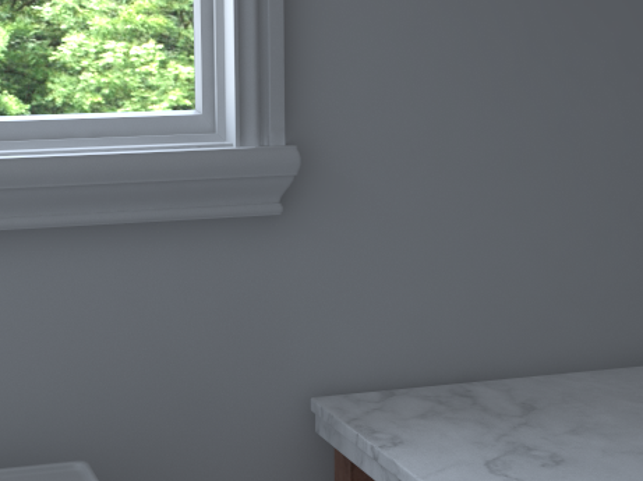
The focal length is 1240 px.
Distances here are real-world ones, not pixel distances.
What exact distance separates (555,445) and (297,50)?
627 mm

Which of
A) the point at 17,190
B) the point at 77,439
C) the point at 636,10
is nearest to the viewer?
the point at 17,190

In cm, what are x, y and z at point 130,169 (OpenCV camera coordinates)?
(-25, -9, 162)

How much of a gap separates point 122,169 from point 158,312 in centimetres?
22

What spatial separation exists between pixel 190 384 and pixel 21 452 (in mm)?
253

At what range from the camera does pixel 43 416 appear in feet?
5.50

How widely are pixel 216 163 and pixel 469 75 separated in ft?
1.37

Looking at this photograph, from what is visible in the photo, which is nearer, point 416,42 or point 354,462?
point 354,462

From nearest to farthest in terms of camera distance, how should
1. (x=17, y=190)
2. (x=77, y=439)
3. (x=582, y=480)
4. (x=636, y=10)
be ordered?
1. (x=582, y=480)
2. (x=17, y=190)
3. (x=77, y=439)
4. (x=636, y=10)

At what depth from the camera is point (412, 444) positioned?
5.24 ft

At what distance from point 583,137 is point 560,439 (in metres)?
0.51

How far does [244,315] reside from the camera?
1761mm

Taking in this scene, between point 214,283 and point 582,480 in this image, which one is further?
point 214,283

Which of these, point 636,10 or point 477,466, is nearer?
point 477,466

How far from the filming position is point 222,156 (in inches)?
65.5

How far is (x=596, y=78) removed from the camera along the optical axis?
6.26 ft

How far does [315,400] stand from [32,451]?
406 mm

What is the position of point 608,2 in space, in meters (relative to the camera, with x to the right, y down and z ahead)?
(0.43, -0.36, 1.90)

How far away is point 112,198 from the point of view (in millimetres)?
1631

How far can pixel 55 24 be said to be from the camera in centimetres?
1357

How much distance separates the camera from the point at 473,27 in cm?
182

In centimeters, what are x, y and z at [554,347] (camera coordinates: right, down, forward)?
(35, 16, 195)

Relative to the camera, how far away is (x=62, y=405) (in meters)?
1.68
